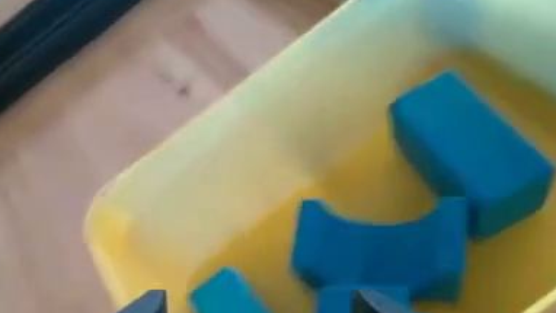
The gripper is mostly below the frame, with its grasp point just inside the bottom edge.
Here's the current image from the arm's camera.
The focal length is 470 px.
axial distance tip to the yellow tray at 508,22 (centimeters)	10.8
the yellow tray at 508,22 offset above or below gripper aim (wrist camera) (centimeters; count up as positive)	+6.7
